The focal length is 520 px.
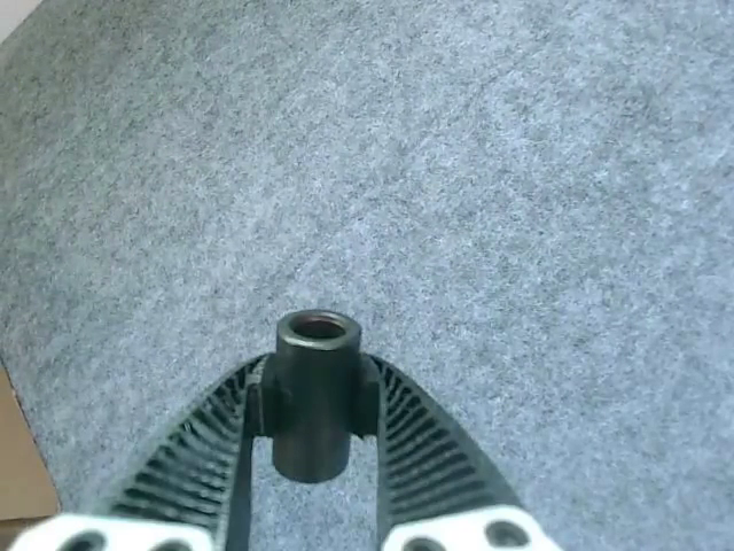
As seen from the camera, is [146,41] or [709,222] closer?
[709,222]

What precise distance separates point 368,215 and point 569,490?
4.64 inches

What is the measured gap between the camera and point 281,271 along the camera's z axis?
214 millimetres

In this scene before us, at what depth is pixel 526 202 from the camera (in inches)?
7.40

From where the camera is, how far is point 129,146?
0.893 feet

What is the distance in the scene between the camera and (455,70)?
21.7 cm

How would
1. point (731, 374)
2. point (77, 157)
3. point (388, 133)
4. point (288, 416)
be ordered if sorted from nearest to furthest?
point (288, 416)
point (731, 374)
point (388, 133)
point (77, 157)

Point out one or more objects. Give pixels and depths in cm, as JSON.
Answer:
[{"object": "sleeve", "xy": [312, 426], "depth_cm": 11.8}]

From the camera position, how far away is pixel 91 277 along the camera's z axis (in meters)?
0.250

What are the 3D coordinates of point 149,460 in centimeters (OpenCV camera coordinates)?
(-3.7, 3.4, 9.2)

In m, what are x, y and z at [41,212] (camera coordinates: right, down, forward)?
(-0.168, -0.029, 0.278)

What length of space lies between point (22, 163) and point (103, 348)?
0.458 feet

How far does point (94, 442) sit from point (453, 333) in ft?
0.509

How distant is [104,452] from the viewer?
0.214m

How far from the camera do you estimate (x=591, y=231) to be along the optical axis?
0.177 meters

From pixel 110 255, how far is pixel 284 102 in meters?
0.110

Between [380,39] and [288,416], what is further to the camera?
[380,39]

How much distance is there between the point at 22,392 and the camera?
0.790 ft
